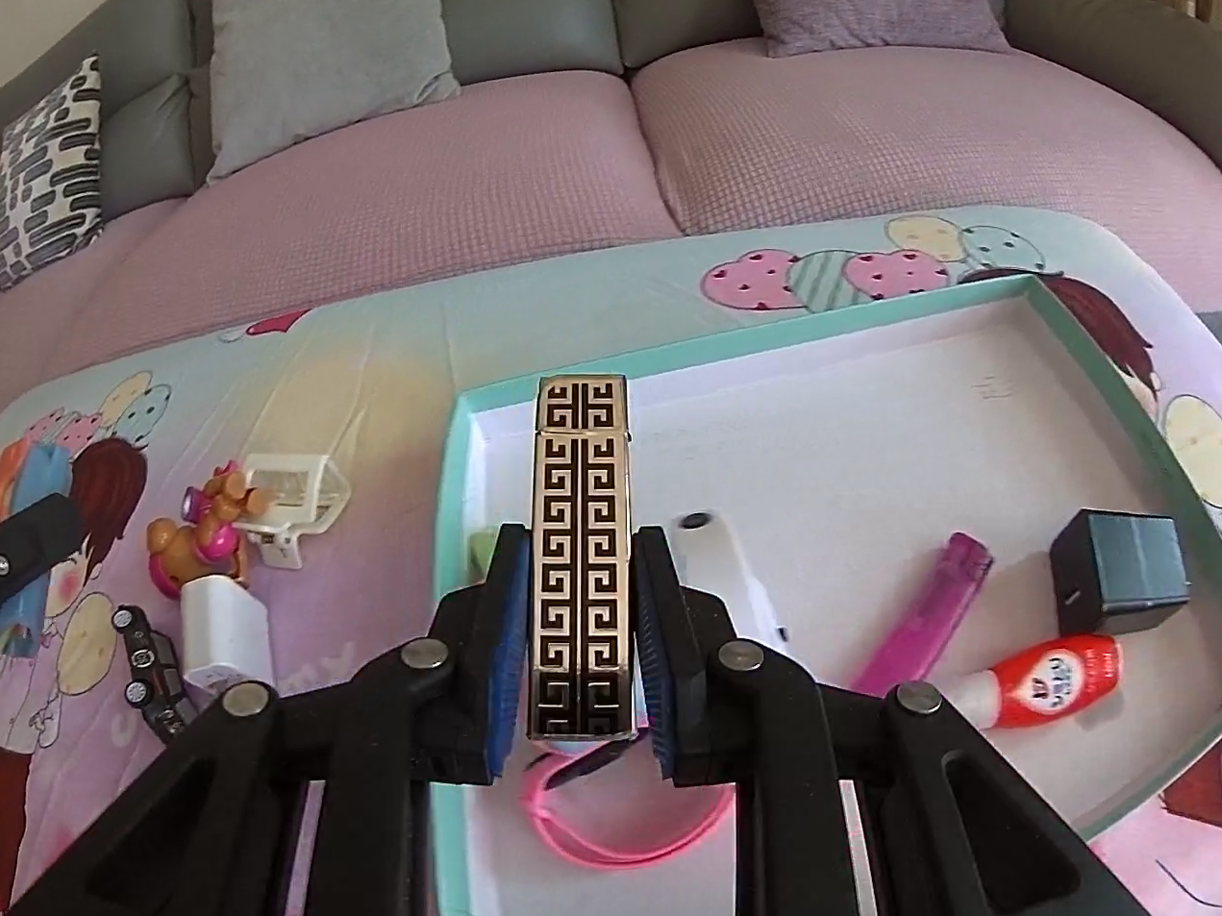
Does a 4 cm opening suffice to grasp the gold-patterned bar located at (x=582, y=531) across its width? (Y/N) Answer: Y.
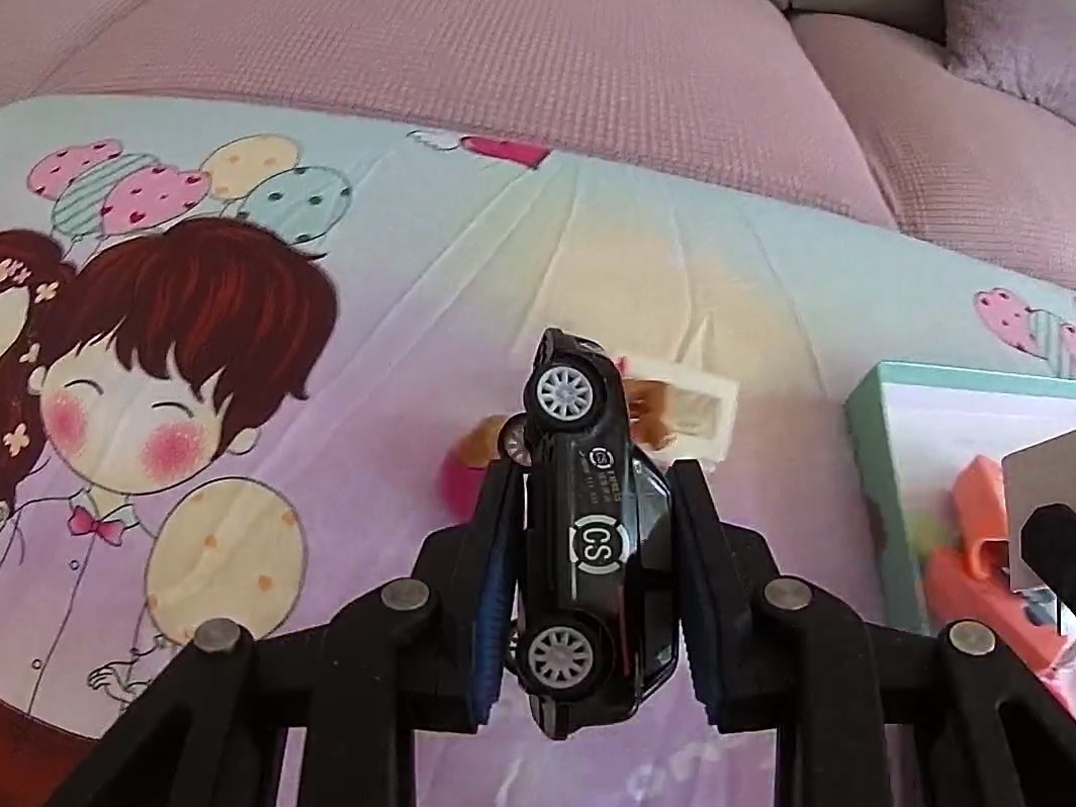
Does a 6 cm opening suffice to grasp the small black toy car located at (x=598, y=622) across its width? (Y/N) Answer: Y.
